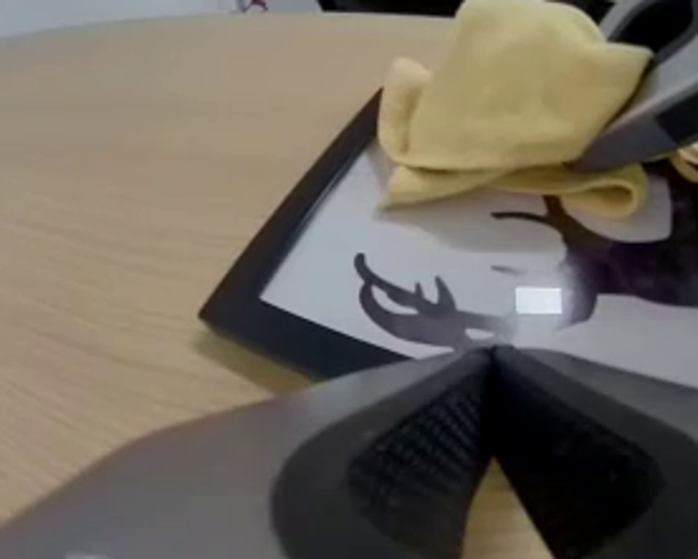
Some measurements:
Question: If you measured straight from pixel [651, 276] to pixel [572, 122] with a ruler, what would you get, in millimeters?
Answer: 74

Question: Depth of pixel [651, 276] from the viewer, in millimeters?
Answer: 124

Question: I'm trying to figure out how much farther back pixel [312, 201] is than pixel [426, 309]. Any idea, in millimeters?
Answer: 33

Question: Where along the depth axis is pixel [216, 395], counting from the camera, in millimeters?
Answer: 145

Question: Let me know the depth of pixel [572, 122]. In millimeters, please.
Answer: 111

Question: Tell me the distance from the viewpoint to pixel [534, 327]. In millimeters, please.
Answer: 127

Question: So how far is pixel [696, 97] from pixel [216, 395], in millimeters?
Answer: 198

